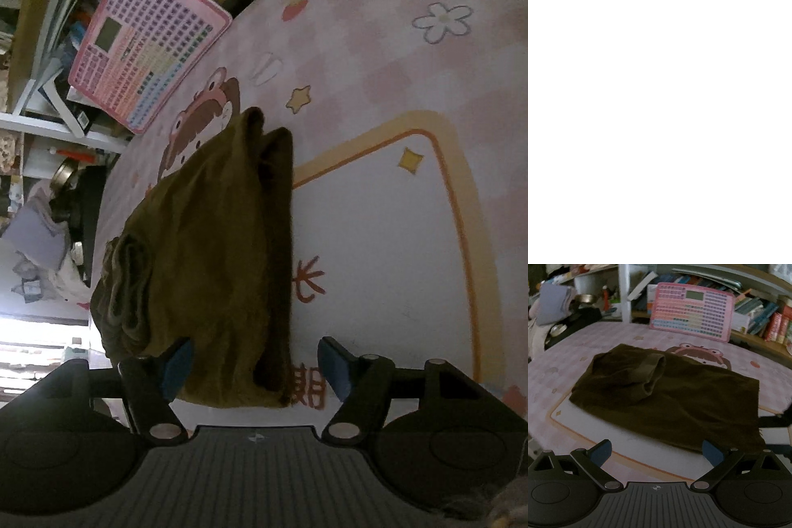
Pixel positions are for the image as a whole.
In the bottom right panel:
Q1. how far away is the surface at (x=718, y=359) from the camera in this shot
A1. 417 millimetres

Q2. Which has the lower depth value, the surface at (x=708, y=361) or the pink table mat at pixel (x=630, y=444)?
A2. the pink table mat at pixel (x=630, y=444)

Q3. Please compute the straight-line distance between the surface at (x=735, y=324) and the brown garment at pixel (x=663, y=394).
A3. 467 millimetres

